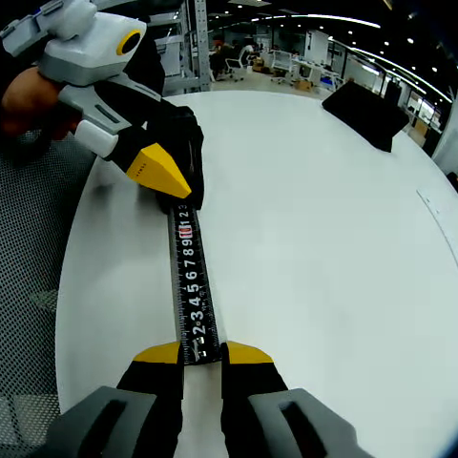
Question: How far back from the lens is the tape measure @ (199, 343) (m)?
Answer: ~0.105 meters

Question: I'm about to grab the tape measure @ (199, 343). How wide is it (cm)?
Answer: ~2.2 centimeters

